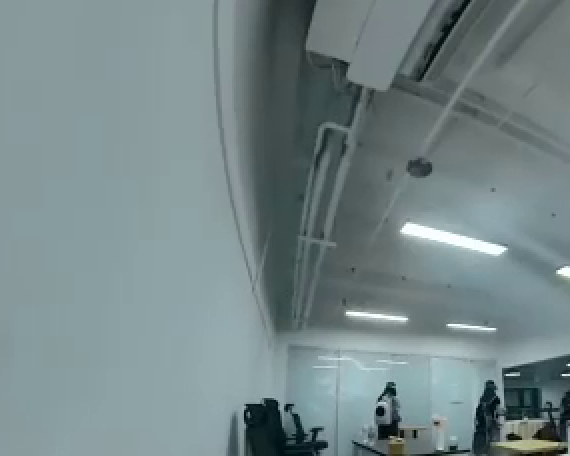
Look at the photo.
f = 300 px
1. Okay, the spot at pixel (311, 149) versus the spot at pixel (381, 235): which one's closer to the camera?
The spot at pixel (311, 149).
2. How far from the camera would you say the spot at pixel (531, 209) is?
9.7 feet.
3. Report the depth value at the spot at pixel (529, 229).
10.7 feet.
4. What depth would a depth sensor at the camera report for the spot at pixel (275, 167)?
10.2 feet.
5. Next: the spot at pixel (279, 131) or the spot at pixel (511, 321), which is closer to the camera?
The spot at pixel (279, 131).
